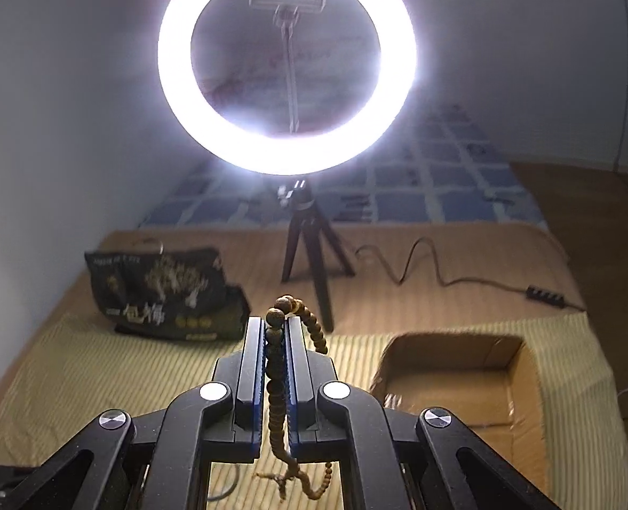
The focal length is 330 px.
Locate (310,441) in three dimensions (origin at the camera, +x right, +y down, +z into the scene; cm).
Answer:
(0.0, 4.4, 6.8)

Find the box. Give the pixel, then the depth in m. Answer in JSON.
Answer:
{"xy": [456, 384], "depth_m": 0.338}

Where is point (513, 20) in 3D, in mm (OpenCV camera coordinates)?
(973, -1052, 1019)

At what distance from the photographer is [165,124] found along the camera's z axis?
0.884m

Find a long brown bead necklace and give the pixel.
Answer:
(280, 400)

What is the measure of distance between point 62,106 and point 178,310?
1.777ft

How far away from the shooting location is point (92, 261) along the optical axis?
1.335 ft

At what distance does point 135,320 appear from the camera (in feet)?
1.419

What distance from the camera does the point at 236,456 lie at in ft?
0.219

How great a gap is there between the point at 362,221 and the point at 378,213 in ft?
0.143

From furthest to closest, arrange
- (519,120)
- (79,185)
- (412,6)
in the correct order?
(519,120), (412,6), (79,185)

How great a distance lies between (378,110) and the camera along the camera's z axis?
31.1cm

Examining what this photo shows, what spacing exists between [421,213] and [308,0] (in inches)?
19.48

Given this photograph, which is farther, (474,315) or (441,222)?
(441,222)

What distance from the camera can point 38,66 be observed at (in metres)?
0.412

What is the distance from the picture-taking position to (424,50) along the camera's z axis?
123.5 cm

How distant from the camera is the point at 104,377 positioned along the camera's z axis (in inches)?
15.43

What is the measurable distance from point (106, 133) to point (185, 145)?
0.366m

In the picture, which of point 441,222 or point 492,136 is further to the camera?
point 492,136
